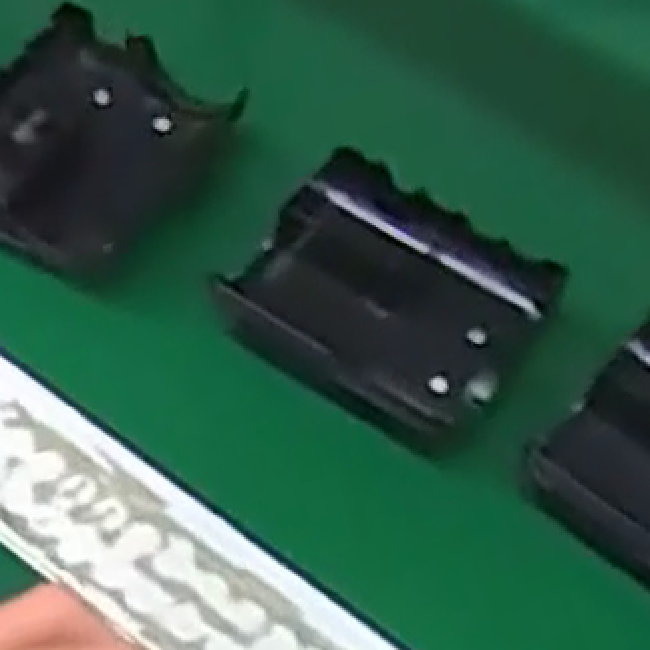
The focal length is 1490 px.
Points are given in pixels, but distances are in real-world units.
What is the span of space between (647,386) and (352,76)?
0.161 metres

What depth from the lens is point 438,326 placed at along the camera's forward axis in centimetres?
42.0

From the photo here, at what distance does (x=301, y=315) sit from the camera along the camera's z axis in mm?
413

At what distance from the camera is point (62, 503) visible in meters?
0.380

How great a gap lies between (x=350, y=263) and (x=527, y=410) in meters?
0.067

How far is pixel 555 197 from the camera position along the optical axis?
48.1cm

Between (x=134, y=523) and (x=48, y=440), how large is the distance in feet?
0.113

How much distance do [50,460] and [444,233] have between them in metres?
0.128

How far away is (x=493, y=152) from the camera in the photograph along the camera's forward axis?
488mm

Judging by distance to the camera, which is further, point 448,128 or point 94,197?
point 448,128

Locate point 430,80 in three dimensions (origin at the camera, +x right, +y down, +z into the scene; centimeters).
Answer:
(3.5, -8.2, 50.2)

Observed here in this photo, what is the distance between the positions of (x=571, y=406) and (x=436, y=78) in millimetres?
150

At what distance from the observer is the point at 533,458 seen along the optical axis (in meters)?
0.387

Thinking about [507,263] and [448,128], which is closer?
[507,263]

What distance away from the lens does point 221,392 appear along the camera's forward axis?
438 millimetres

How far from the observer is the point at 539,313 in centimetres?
42.1

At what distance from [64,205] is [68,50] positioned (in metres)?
0.057

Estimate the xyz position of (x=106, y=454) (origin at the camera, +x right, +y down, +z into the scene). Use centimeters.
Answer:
(-5.8, 3.4, 39.4)

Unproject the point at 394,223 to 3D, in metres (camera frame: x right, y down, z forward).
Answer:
(0.020, -0.029, 0.432)

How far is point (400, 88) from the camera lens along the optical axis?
499 mm
